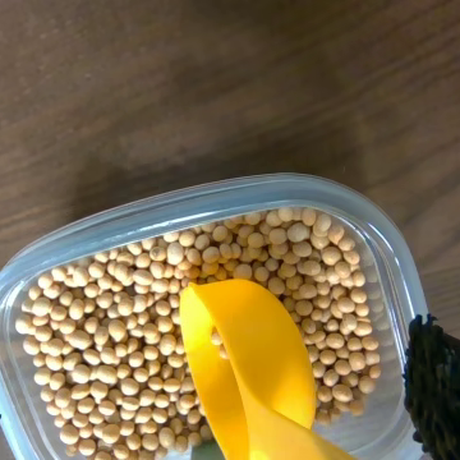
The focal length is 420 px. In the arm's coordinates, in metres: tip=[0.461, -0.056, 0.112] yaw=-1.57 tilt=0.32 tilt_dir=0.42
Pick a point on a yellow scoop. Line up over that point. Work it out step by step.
Yellow scoop: at (263, 357)
Where the gripper would land: (205, 304)
Error right in the picture ≈ 0.020 m
Error up in the picture ≈ -0.011 m
Picture right, in the arm's axes = (cos(yaw), sin(yaw)) = (cos(-1.57), sin(-1.57)) = (0.001, -1.000)
Picture up, in the arm's axes = (-sin(yaw), cos(yaw)) = (1.000, 0.001)
Move = error right × picture right + error up × picture up = 0.020 × (0.001, -1.000) + (-0.011) × (1.000, 0.001) = (-0.011, -0.020) m
Goal = tip + move = (0.461, -0.056) + (-0.011, -0.020) = (0.450, -0.076) m
Distance to move = √((-0.011)² + (-0.020)²) = 0.023 m
Already lined up (within 0.02 m)? 0.023 ≥ 0.02, so no
